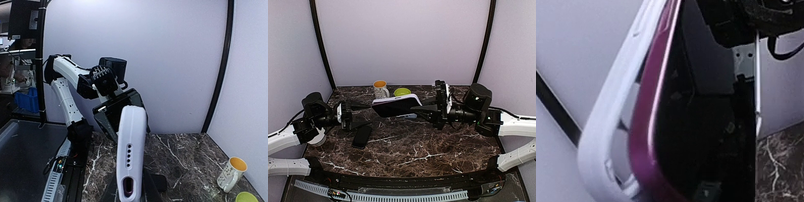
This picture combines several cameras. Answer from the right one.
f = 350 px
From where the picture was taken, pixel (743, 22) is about 17.1 cm away.
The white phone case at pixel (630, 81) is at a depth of 8.8 cm.
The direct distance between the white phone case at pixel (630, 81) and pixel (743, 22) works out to 10.2 cm.
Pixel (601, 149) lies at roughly 7.8 cm from the camera.
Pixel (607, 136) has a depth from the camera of 7.9 cm.
